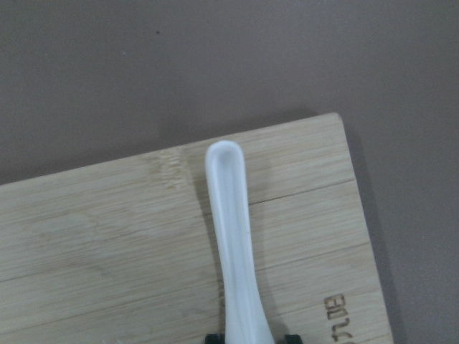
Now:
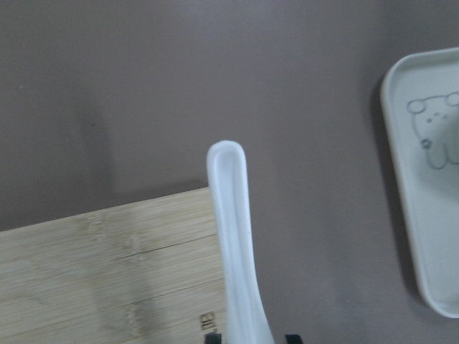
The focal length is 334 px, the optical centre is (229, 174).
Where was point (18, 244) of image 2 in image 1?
[69, 192]
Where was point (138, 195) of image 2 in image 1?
[225, 128]
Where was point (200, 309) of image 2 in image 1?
[324, 289]
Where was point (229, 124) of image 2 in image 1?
[352, 24]
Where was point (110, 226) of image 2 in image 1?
[192, 168]
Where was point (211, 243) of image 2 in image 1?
[335, 195]
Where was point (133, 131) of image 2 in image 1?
[217, 38]
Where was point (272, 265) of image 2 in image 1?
[419, 230]
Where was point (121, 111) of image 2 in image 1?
[199, 10]
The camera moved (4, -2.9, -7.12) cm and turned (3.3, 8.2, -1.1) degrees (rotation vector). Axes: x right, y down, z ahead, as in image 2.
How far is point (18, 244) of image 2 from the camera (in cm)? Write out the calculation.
Same point in image 1: (69, 192)
Lens distortion: small
Without the rotation = (69, 192) rotated by (-3.3, -8.2, 1.1) degrees = (4, 210)
Parallax in y = 210 - 244 = -34 px
Pixels from centre = 210 - 174 = 36 px
Depth = (focal length * move down - pixels from centre * move ahead) / parallax = (334 * (-2.9) - 36 * (-7.12)) / (-34) = (-968.6 - (-256.32)) / (-34) = -712.28 / (-34) = 20.9 cm
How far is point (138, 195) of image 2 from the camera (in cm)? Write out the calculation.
Same point in image 1: (225, 128)
Lens distortion: small
Without the rotation = (225, 128) rotated by (-3.3, -8.2, 1.1) degrees = (178, 147)
Parallax in y = 147 - 195 = -48 px
Pixels from centre = 147 - 174 = -27 px
Depth = (focal length * move down - pixels from centre * move ahead) / parallax = (334 * (-2.9) - (-27) * (-7.12)) / (-48) = (-968.6 - 192.24) / (-48) = -1160.84 / (-48) = 24.2 cm
